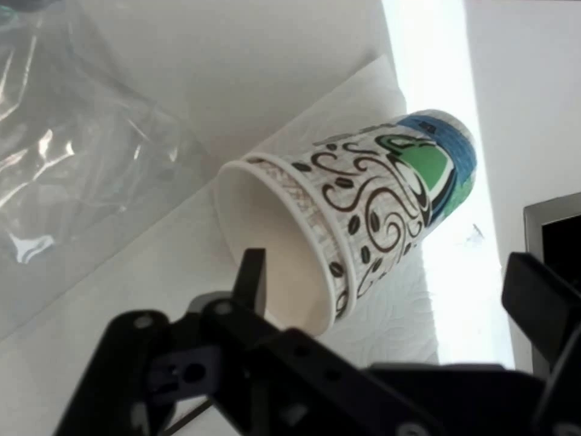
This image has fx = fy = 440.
**Question:** how far away is point x=131, y=297 from the camera in this shot
Options: 0.484 m | 1.029 m | 0.228 m
**Answer:** 0.228 m

**Question:** For this image, determine the depth of the plastic bag at x=1, y=157.
Options: 0.202 m | 0.117 m
**Answer:** 0.202 m

**Question:** Give me the depth of the paper cups at x=376, y=193.
Options: 0.104 m | 0.189 m | 0.032 m | 0.057 m
**Answer:** 0.189 m

**Question:** Which would the camera see as farther away: point x=281, y=88 or point x=31, y=310?
Options: point x=31, y=310 | point x=281, y=88
**Answer:** point x=281, y=88

**Question:** I want the depth gap: how far behind point x=390, y=212 is point x=121, y=309?
Options: 0.145 m | 0.035 m | 0.072 m
**Answer:** 0.035 m

